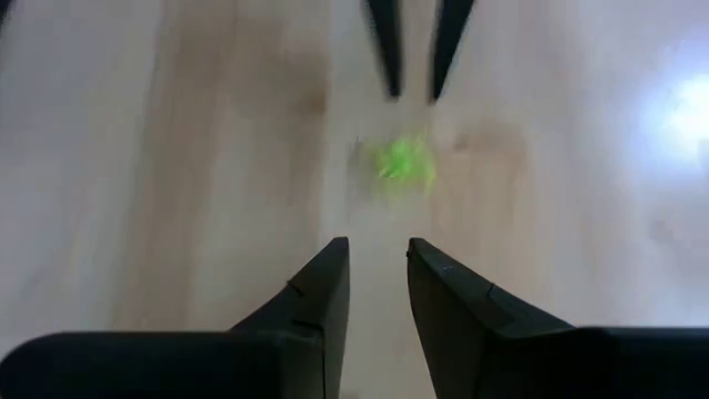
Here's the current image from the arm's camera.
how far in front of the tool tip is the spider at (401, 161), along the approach about 5.0 centimetres
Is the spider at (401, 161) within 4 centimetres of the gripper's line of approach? yes
